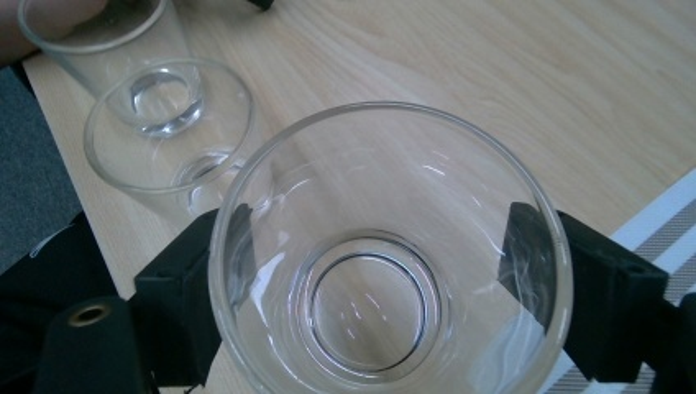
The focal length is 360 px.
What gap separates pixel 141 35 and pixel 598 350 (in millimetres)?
219

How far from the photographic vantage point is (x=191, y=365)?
6.6 centimetres

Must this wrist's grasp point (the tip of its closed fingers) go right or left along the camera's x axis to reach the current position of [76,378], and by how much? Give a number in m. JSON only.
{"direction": "left", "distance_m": 0.045}

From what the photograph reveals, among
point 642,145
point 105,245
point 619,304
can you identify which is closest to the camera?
point 619,304

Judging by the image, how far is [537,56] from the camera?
0.951 ft

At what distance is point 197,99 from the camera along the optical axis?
10.19 inches

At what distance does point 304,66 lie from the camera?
28.1 cm

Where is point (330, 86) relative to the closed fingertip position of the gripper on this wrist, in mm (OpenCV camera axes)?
(-22, -91, 161)

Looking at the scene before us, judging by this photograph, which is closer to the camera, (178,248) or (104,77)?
(178,248)

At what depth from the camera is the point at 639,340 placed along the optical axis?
67mm

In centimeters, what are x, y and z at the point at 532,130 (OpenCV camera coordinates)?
(13.5, -4.8, 25.9)

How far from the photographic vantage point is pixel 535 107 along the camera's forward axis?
0.268m

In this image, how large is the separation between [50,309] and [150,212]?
0.140 m

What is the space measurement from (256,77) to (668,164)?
0.306 m

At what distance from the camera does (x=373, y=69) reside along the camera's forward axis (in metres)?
0.281

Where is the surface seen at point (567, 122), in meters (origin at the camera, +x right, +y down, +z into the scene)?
(0.163, -0.055, 0.263)

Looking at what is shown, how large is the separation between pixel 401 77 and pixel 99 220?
232 mm

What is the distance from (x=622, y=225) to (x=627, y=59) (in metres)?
0.154

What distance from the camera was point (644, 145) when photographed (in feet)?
0.840

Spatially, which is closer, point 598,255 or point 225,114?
point 598,255

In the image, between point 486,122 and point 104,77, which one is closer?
point 104,77

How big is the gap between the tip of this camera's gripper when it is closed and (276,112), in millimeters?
175

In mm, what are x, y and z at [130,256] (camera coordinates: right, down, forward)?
(-131, 36, 214)

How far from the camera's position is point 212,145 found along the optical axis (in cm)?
24.6

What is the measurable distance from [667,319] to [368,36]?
283 millimetres

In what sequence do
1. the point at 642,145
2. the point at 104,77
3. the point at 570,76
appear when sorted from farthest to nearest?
1. the point at 570,76
2. the point at 642,145
3. the point at 104,77

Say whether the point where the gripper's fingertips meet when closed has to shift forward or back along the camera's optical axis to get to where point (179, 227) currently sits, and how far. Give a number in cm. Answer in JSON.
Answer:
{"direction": "forward", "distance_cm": 10.9}
